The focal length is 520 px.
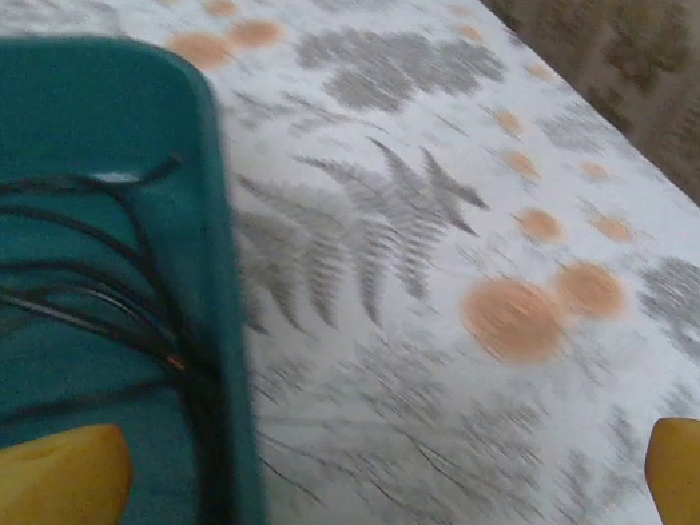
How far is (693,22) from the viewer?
28.9cm

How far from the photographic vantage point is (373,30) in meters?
0.339

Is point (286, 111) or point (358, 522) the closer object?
point (358, 522)

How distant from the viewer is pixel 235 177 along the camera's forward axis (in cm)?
25.0

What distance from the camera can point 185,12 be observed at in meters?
0.335

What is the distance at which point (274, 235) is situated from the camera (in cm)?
22.9

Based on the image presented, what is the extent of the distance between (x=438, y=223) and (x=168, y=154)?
120 mm

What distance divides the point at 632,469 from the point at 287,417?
0.398ft

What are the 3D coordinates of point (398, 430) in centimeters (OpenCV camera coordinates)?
(1.7, 5.8, 18.0)

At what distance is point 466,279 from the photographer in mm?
221

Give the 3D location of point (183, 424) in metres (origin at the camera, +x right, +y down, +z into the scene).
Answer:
(-0.054, 0.053, 0.175)

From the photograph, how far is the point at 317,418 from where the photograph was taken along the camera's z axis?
181mm

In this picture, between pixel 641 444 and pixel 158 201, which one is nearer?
pixel 641 444

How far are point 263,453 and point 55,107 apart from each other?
14.9cm

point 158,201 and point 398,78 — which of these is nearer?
point 158,201

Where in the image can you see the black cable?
(111,319)

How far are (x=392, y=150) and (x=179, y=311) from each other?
0.134 meters

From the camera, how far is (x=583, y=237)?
24.0cm
